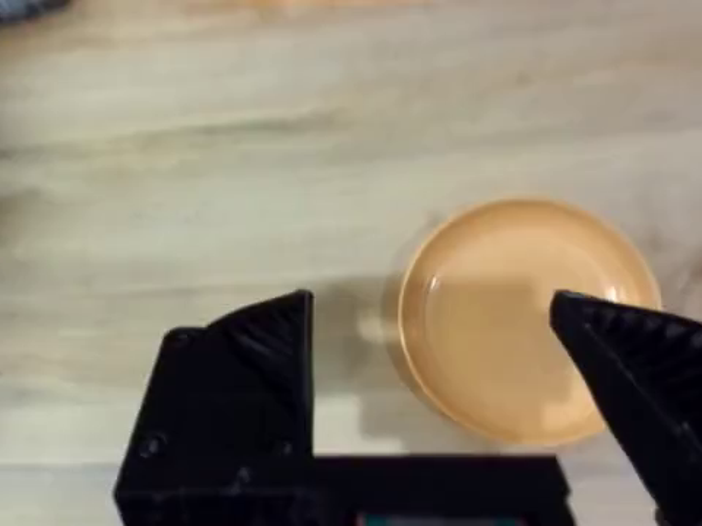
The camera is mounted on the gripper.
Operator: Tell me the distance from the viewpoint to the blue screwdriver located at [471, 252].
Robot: I can't tell, because I don't see any blue screwdriver.
